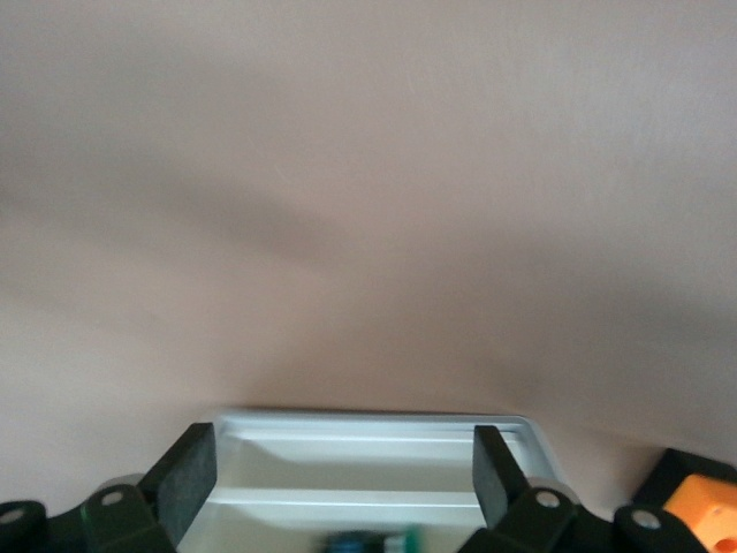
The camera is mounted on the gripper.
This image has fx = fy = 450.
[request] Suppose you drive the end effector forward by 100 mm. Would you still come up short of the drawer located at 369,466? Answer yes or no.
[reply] yes
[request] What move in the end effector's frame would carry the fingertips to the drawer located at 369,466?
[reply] 7 mm right / 126 mm down / 229 mm forward
